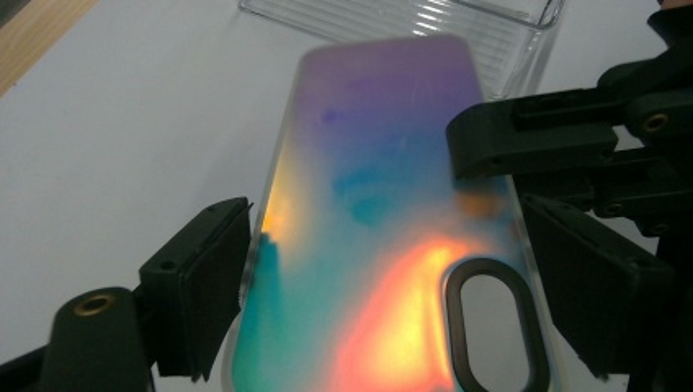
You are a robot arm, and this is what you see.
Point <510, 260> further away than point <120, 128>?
no
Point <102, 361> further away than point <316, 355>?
no
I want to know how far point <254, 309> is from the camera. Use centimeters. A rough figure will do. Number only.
9
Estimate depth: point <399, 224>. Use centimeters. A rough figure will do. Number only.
10
